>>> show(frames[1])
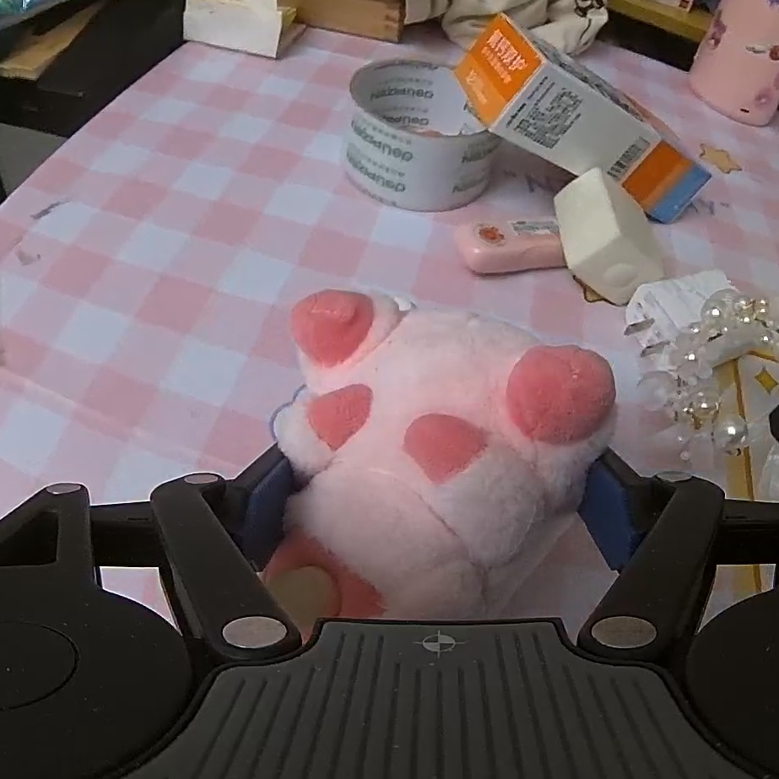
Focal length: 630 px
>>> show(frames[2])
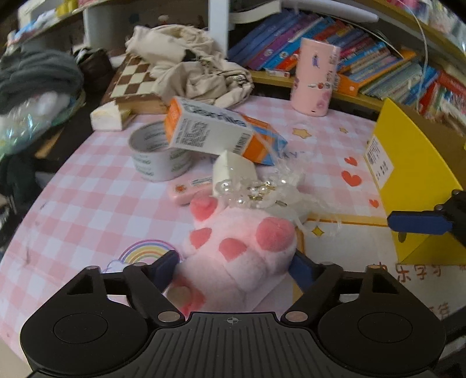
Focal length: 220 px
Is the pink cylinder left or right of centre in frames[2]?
Right.
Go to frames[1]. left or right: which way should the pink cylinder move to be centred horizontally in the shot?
Left.
